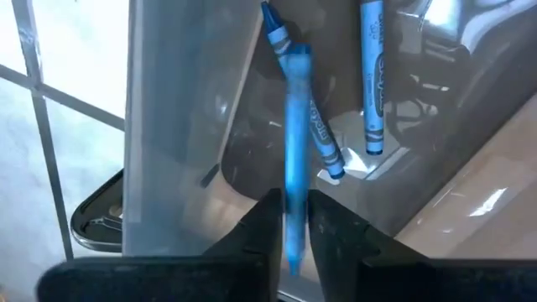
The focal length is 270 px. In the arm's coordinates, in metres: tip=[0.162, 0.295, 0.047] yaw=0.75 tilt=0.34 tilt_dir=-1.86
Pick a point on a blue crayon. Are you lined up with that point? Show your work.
Blue crayon: at (295, 159)
Going straight down, the gripper lands at: (296, 200)
Offset right in the image ≈ -0.001 m
Offset up in the image ≈ 0.020 m
Image right, in the arm's axes = (cos(yaw), sin(yaw)) = (cos(0.75), sin(0.75)) = (0.732, 0.682)
Image up, in the arm's axes = (-sin(yaw), cos(yaw)) = (-0.682, 0.732)
Move = offset right × image right + offset up × image up = -0.001 × (0.732, 0.682) + 0.020 × (-0.682, 0.732) = (-0.014, 0.014) m
New position = tip + move = (0.162, 0.295) + (-0.014, 0.014) = (0.148, 0.309) m
Distance to move = √((-0.014)² + 0.014²) = 0.01980 m
Lined up (within 0.02 m)? 0.01980 < 0.02, so yes
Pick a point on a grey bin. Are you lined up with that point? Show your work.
Grey bin: at (436, 109)
Going straight down, the gripper lands at: (296, 200)
Offset right in the image ≈ 0.056 m
Offset up in the image ≈ 0.026 m
Image right, in the arm's axes = (cos(yaw), sin(yaw)) = (cos(0.75), sin(0.75)) = (0.732, 0.682)
Image up, in the arm's axes = (-sin(yaw), cos(yaw)) = (-0.682, 0.732)
Move = offset right × image right + offset up × image up = 0.056 × (0.732, 0.682) + 0.026 × (-0.682, 0.732) = (0.023, 0.057) m
New position = tip + move = (0.162, 0.295) + (0.023, 0.057) = (0.185, 0.352) m
Distance to move = √(0.023² + 0.057²) = 0.061 m
Lined up (within 0.02 m)? 0.061 ≥ 0.02, so no
